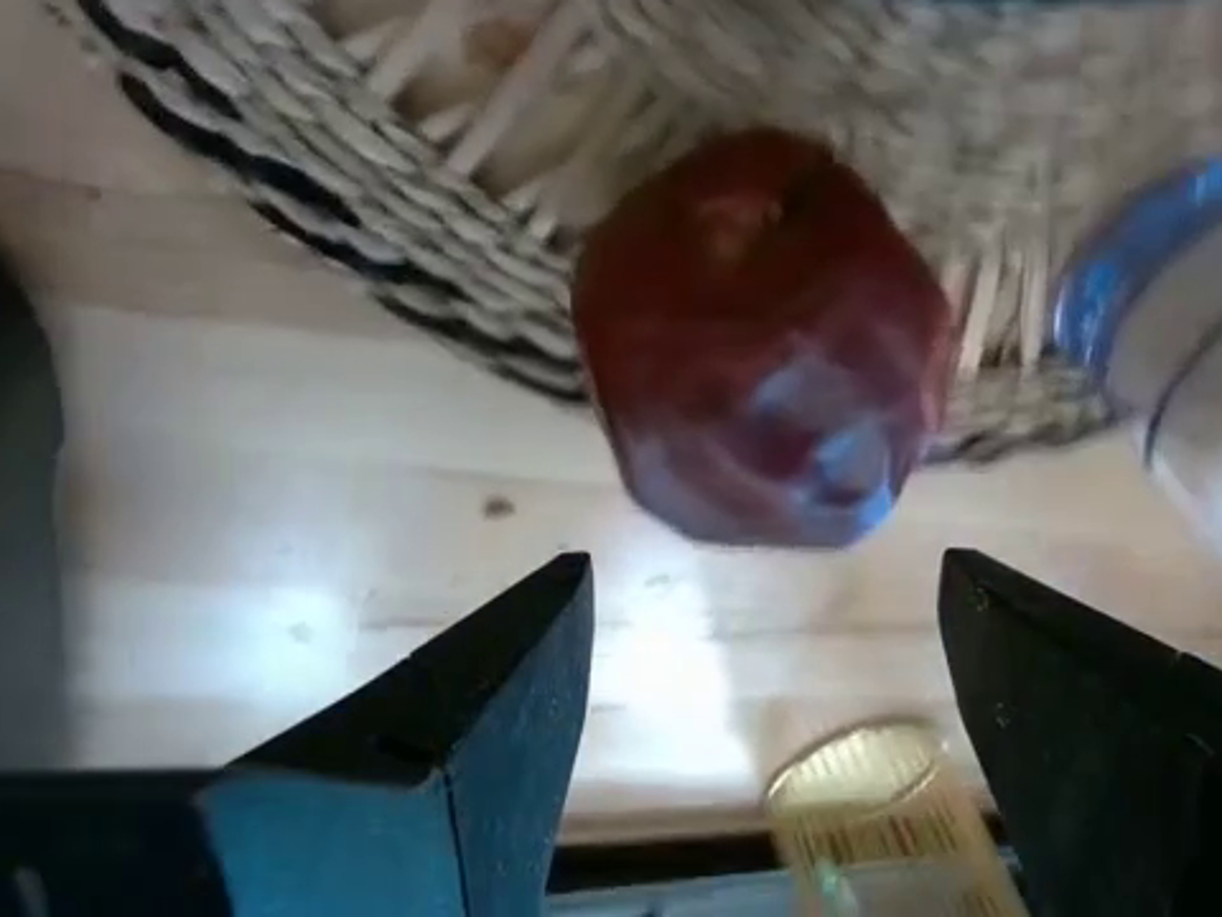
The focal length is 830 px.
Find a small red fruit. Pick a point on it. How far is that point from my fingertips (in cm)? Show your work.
Where the fingertips would meet: pixel (786, 595), depth ≈ 10.9 cm
Small red fruit: pixel (765, 342), depth ≈ 11.8 cm
Ahead = object depth - fingertip depth = 11.8 - 10.9 = 0.9 cm
Right of the fingertips ≈ -0.2 cm
Down from the fingertips ≈ -3.4 cm
Straight-line distance = √(ahead² + right² + down²) = √(0.9² + (-0.2)² + (-3.4)²) = 3.5 cm
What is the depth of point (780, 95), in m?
0.150
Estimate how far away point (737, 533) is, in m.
0.135
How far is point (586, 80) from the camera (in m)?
0.141
